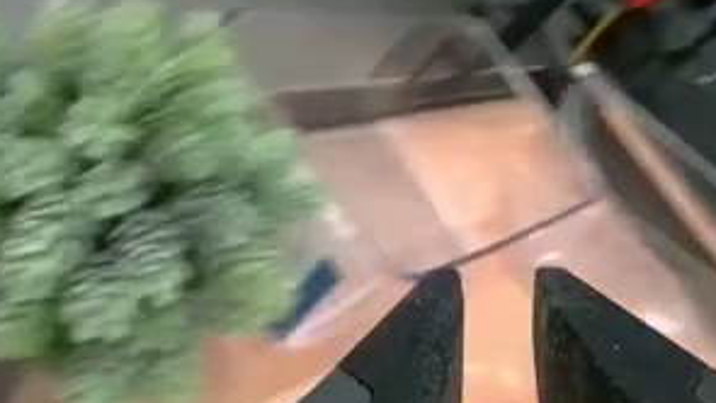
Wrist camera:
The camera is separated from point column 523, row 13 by 247.2 centimetres.
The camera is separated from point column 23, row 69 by 26.8 centimetres.
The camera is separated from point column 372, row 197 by 52.6 centimetres.
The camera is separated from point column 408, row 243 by 51.9 centimetres.
